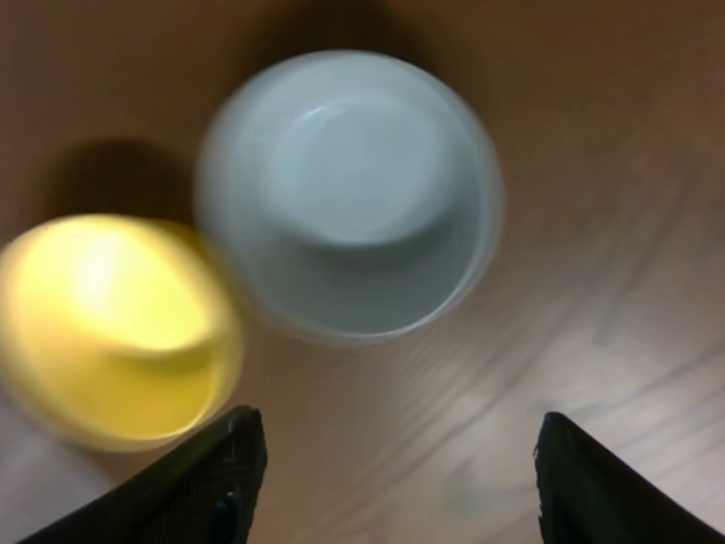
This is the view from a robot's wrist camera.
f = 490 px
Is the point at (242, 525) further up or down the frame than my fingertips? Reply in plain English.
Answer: In the frame, the point at (242, 525) appears further down.
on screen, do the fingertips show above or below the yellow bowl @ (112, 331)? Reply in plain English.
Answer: In the shot, the fingertips are below the yellow bowl @ (112, 331).
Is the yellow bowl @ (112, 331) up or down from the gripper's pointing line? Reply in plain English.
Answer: Move the gripper down.
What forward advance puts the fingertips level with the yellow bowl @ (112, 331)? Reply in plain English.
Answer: Still 16.1cm.
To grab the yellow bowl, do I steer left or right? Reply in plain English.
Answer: Confirmed: left.
